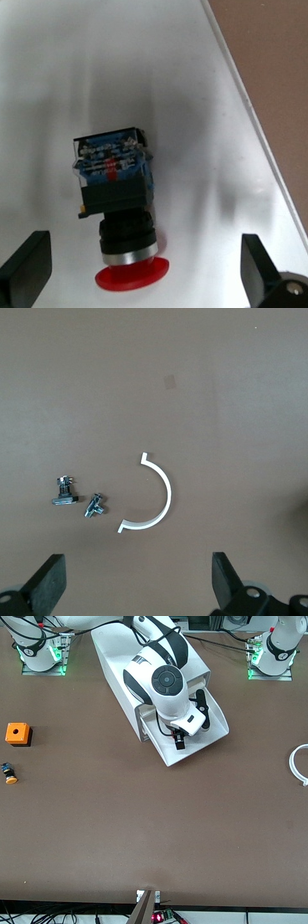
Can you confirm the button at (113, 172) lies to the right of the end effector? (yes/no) no
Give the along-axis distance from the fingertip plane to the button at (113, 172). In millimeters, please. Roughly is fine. 6 millimeters
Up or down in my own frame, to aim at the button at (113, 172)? up
